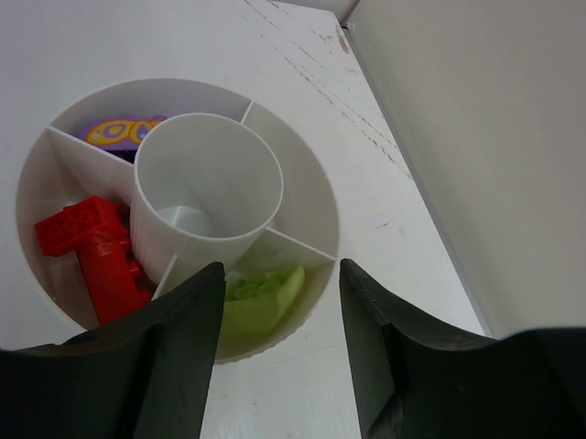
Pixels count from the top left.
the small lilac lego left or right of hand: left
gripper advance to level with the small lilac lego: 64 mm
